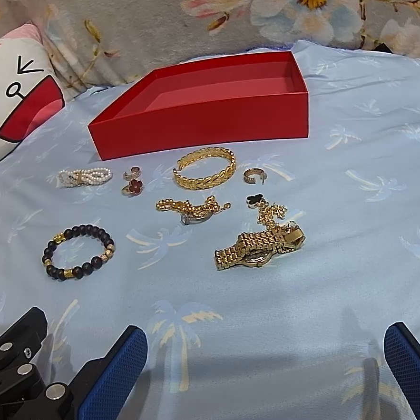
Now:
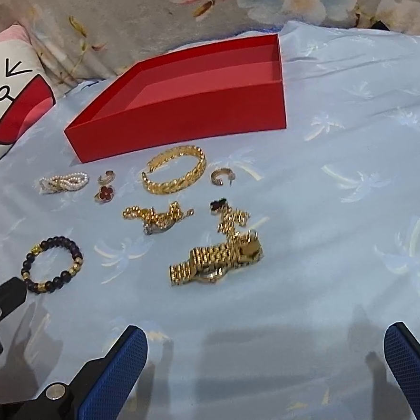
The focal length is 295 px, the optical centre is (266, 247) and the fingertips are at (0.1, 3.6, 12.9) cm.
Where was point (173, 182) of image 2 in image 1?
[207, 179]
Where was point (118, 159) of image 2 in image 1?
[141, 157]
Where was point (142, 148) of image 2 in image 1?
[166, 149]
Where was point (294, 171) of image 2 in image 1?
[321, 175]
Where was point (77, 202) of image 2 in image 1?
[101, 195]
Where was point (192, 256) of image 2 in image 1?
[240, 241]
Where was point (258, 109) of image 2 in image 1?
[282, 117]
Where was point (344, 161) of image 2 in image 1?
[364, 167]
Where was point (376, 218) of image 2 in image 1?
[398, 215]
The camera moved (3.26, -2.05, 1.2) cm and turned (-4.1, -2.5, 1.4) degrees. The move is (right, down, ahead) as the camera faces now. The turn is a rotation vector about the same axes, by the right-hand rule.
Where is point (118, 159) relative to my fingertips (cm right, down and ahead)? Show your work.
In image 1: (141, 157)
Lens distortion: too large to triangulate
Depth by eye ≈ 27.3 cm
Right of the camera ≈ -15.6 cm
Down from the camera ≈ -9.3 cm
From the fingertips = (right, down, depth) − fingertips = (-15.6, -9.3, 27.3) − (0.1, 3.6, 12.9) = (-15.7, -12.9, 14.4) cm
Between the fingers? no
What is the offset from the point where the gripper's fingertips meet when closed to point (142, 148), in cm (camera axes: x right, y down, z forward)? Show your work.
In image 1: (166, 149)
Lens distortion: too large to triangulate
Depth by eye ≈ 27.7 cm
Right of the camera ≈ -12.9 cm
Down from the camera ≈ -10.3 cm
From the fingertips = (right, down, depth) − fingertips = (-12.9, -10.3, 27.7) − (0.1, 3.6, 12.9) = (-13.0, -13.9, 14.8) cm
Between the fingers? no
